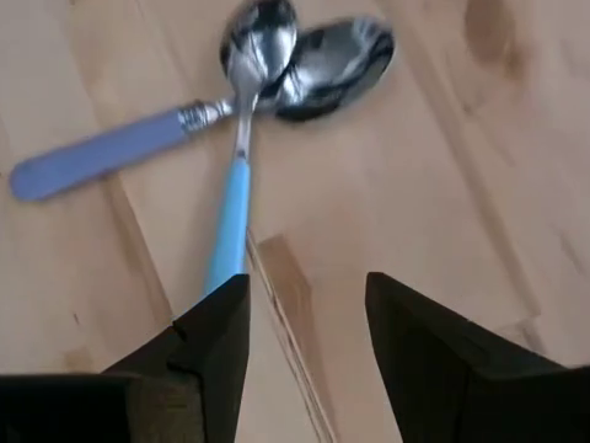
- What distance is the light-blue handle at (x=229, y=259) from the camera at?
- 0.15 m
- If the end effector should aim straight at the spoon at (x=318, y=85), what in-plane move is needed?
- 0.01 m to the right, 0.05 m up
- Work out how far the spoon at (x=318, y=85) is from the camera's viewpoint.
- 0.14 m
- whats the distance to the purple handle at (x=51, y=172) from the gripper fingers
- 0.12 m
- Is the gripper currently to the right of the light-blue handle at (x=229, y=259), so that it must move left?
- Yes
